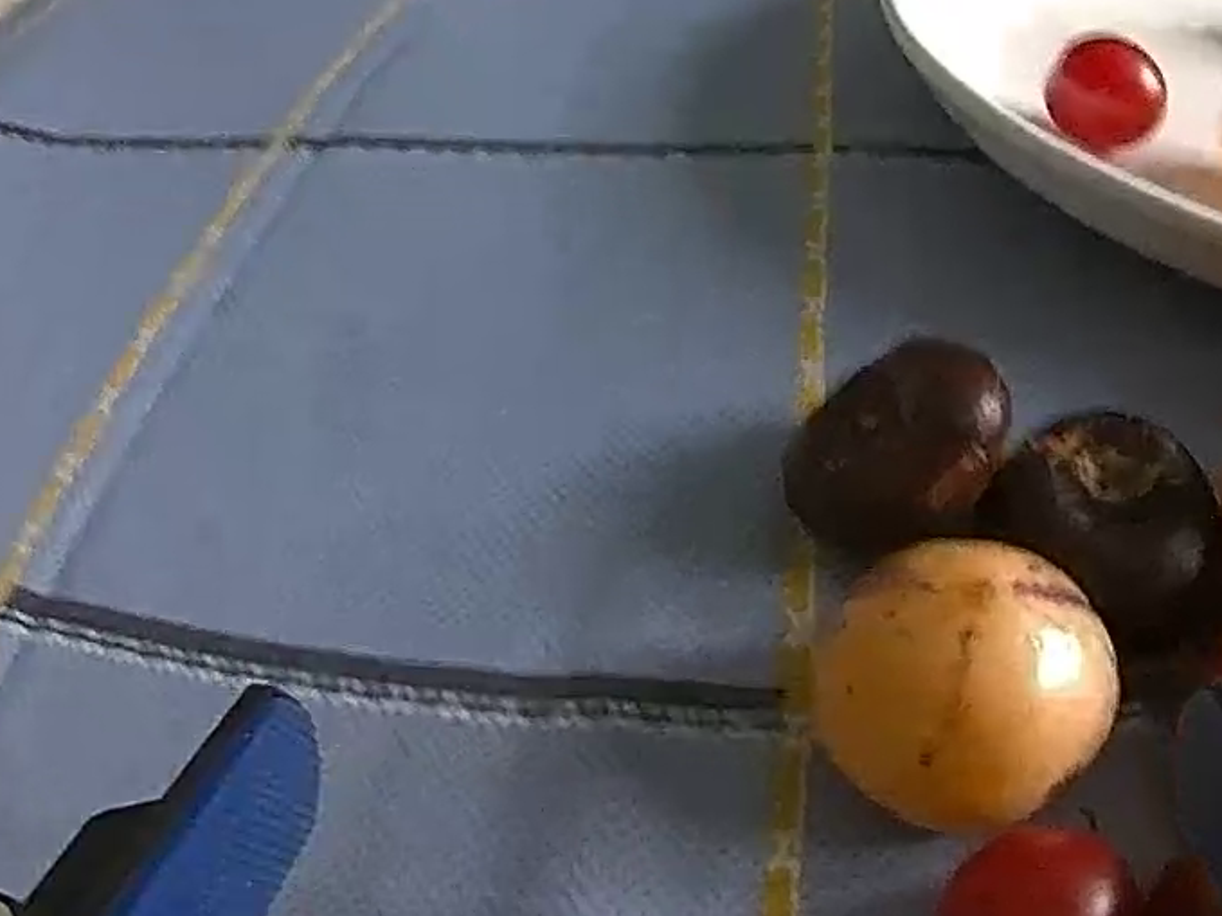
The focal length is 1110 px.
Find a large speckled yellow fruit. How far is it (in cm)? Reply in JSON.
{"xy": [969, 682], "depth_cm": 14.1}
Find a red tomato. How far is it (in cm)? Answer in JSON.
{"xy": [1037, 909], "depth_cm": 12.6}
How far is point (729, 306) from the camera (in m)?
0.25
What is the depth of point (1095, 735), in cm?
14.7
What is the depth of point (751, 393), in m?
0.23
